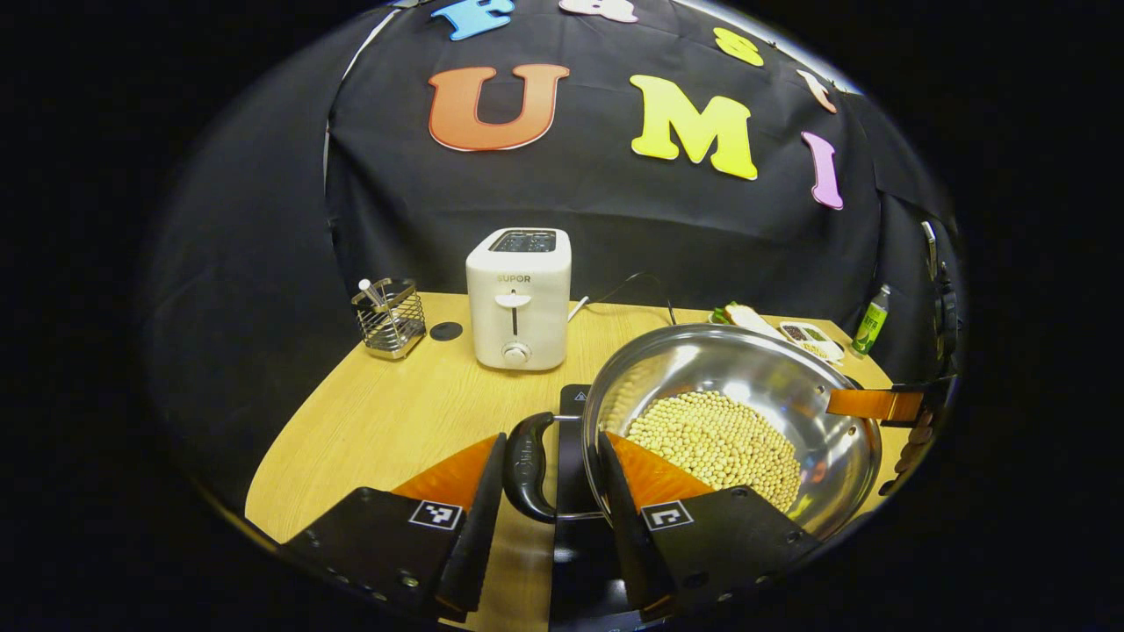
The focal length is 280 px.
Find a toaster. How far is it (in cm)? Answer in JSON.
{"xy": [516, 266], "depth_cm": 29.2}
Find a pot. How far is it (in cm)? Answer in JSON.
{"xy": [696, 356], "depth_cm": 22.1}
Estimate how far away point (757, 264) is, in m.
0.568
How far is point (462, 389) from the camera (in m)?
0.319
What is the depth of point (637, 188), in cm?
55.6
